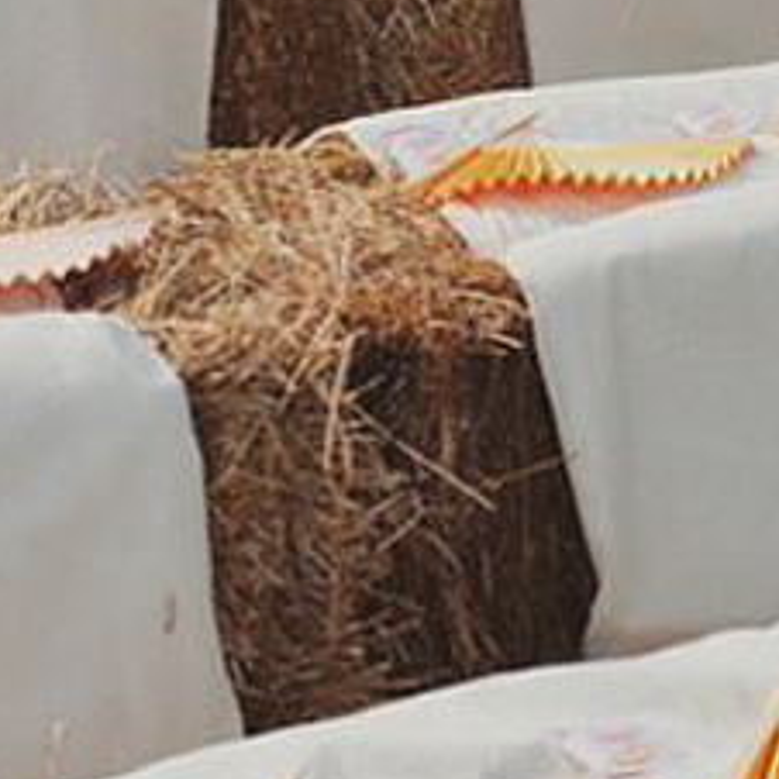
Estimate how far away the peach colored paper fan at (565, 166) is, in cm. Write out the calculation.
Edges: (429, 173), (745, 164)
Physical size ≈ 26.5 cm
Size in the image = √((745 − 429)² + (173 − 164)²) = 316 px
Focal length ≈ 3480 px
Depth = focal length × physical size ÷ size in the image = 3480 × 26.5 ÷ 316 = 291.8 cm
